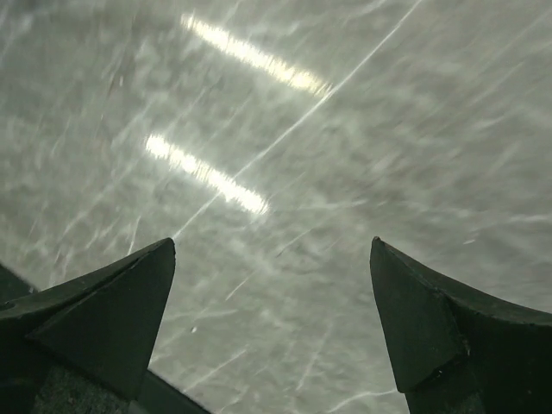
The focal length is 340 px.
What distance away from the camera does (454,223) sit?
0.844 ft

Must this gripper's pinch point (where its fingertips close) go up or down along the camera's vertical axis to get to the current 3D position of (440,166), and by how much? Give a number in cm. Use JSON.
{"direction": "up", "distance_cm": 4.7}

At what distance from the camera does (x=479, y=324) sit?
66 millimetres

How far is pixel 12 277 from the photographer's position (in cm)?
38.7

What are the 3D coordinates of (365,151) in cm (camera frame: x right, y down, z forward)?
(6.5, -4.2, 26.6)

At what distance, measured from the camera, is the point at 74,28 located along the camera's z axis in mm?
317

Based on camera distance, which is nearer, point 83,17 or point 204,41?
point 204,41

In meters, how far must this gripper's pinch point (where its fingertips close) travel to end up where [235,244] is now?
0.163

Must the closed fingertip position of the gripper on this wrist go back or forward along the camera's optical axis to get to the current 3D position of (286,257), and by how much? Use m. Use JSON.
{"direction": "forward", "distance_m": 0.147}

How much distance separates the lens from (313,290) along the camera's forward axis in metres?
0.294

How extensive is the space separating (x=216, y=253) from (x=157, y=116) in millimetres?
136

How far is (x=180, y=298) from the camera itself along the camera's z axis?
33.1cm

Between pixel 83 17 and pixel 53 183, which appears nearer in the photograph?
pixel 83 17

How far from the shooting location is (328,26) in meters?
0.259

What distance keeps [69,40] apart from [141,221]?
186 mm

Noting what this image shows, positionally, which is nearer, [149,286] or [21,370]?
[21,370]

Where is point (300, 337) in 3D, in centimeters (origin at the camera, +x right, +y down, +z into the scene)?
(1.6, 11.9, 30.4)

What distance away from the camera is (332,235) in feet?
0.927

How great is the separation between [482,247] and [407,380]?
0.620 feet

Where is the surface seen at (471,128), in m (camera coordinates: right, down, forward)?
(0.137, -0.055, 0.245)

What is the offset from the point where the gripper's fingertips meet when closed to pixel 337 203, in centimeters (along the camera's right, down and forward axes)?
(5.0, -1.9, 12.8)

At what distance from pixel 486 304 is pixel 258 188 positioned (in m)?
0.228

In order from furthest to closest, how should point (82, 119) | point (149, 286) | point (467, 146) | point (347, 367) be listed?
point (82, 119) > point (347, 367) > point (467, 146) > point (149, 286)

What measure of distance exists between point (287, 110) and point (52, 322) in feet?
0.772

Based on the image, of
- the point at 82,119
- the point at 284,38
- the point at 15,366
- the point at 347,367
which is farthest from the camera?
the point at 82,119

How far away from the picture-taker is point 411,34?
0.245 meters

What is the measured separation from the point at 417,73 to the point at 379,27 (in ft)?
0.147
